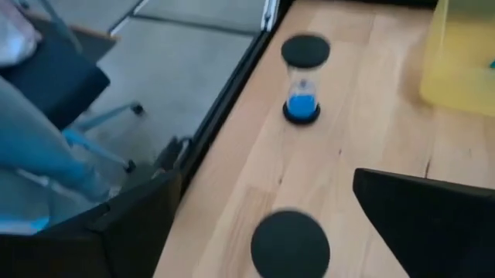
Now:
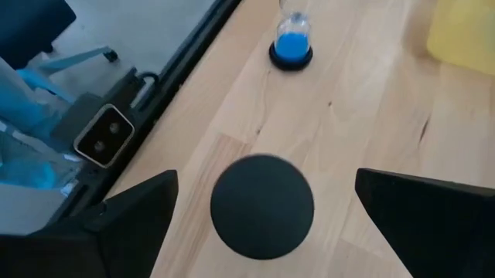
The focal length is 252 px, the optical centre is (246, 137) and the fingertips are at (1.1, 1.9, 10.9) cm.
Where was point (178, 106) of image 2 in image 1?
[210, 162]
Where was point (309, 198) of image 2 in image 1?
[325, 243]
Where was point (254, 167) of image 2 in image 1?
[280, 221]
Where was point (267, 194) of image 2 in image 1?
[292, 243]
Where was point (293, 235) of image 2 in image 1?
[315, 271]
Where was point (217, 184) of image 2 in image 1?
[253, 238]
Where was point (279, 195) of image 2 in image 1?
[301, 242]
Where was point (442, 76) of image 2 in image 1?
[438, 120]
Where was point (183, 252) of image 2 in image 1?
out of view
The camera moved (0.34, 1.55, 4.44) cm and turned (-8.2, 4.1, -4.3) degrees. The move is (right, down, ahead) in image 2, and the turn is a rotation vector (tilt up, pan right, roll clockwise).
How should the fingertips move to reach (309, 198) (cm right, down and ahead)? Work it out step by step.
Match in image 1: (325, 243)
Lens distortion: small
Without the rotation = (325, 243) rotated by (8.2, -4.1, 4.3) degrees = (296, 206)
Shift in x = 296 - 309 = -13 px
Pixels from centre = 296 - 246 = 50 px
Depth = (focal length * move right - pixels from centre * move ahead) / shift = (252 * 0.34 - 50 * 4.44) / (-13) = (85.68 - 222) / (-13) = -136.32 / (-13) = 10.5 cm
Right of the camera = (x - centre x) * depth / focal length = (309 - 246) * 10.5 / 252 = 2.6 cm
Down from the camera = (y - centre y) * depth / focal length = (198 - 137) * 10.5 / 252 = 2.5 cm
From the fingertips = (right, down, depth) - fingertips = (2.6, 2.5, 10.5) - (1.1, 1.9, 10.9) = (1.5, 0.6, -0.4) cm
Between the fingers? yes
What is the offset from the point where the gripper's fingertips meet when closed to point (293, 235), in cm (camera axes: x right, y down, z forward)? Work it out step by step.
Match in image 1: (315, 271)
Lens distortion: small
Without the rotation = (315, 271) rotated by (8.2, -4.1, 4.3) degrees = (284, 230)
Shift in x = 284 - 293 = -9 px, too small to triangulate
Estimated depth ~ 10.6 cm
Right of the camera = (x - centre x) * depth / focal length = (293 - 246) * 10.6 / 252 = 2.0 cm
Down from the camera = (y - centre y) * depth / focal length = (235 - 137) * 10.6 / 252 = 4.1 cm
From the fingertips = (right, down, depth) - fingertips = (2.0, 4.1, 10.6) - (1.1, 1.9, 10.9) = (0.9, 2.2, -0.3) cm
Between the fingers? no
